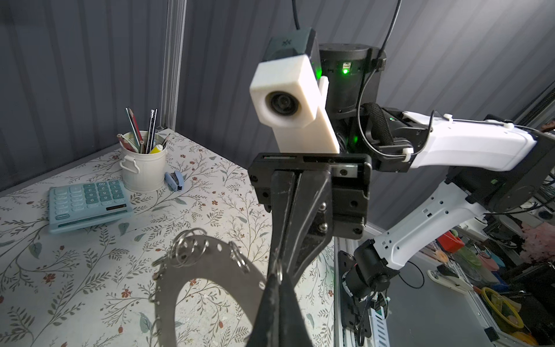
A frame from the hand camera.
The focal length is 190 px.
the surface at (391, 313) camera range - 20.1 in
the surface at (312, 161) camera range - 6.6 in
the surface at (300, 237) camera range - 4.9 in
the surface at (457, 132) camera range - 10.0 in
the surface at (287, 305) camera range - 2.9 in
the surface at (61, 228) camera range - 13.1 in
